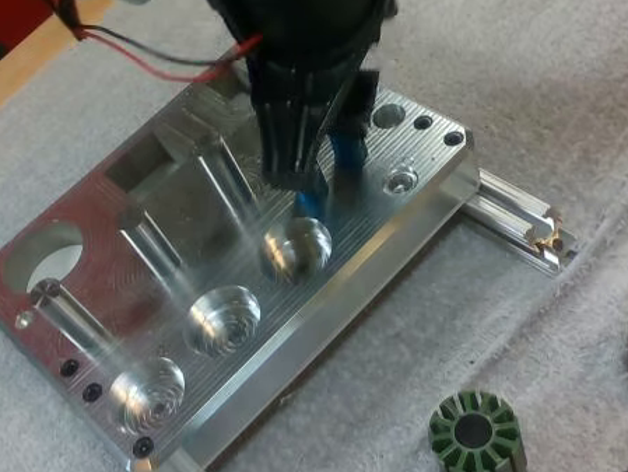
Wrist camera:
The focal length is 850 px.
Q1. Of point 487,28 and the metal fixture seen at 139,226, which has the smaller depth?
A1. The metal fixture seen at 139,226 is in front.

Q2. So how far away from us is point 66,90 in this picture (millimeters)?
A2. It's about 630 millimeters away.

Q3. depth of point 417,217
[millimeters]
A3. The depth is 423 millimeters.

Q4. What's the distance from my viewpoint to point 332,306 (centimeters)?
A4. Looks like 40.8 centimeters.

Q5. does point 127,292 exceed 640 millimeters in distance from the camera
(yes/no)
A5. No.

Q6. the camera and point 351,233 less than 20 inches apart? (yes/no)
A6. Yes.

